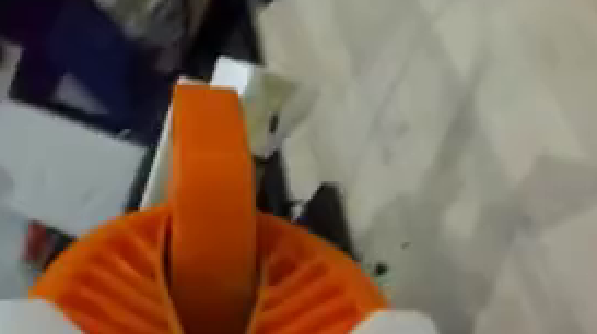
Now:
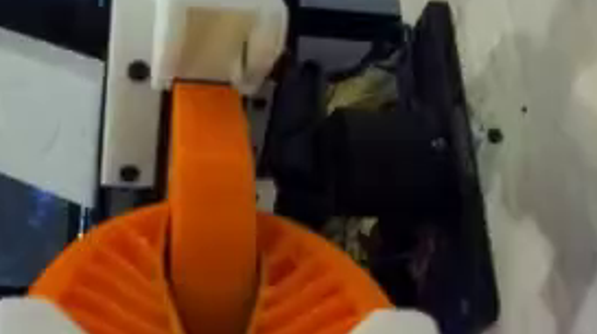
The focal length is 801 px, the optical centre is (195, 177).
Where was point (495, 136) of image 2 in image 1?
[381, 269]
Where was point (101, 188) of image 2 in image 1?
hidden
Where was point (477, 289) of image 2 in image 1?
out of view
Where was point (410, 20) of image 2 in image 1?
[304, 198]
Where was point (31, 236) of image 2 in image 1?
out of view
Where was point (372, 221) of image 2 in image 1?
out of view
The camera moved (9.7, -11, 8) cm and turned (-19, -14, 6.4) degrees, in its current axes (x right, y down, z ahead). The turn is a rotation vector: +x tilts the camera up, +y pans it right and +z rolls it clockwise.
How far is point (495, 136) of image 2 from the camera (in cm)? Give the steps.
Match in image 1: (381, 269)
Lens distortion: small
With the camera's turn undone = (381, 269) rotated by (19, 14, -6.4) degrees = (608, -41)
Parallax in y = -41 - 136 = -177 px
Pixels from centre = -41 - 177 = -218 px
Depth = (focal length × move down - pixels from centre × move ahead) / parallax = (801 × (-11) - (-218) × 8) / (-177) = (-8811 - (-1744)) / (-177) = -7067 / (-177) = 39.9 cm
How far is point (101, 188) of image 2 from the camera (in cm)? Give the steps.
Match in image 1: hidden, so can't triangulate
Depth by eye ≈ 30.5 cm
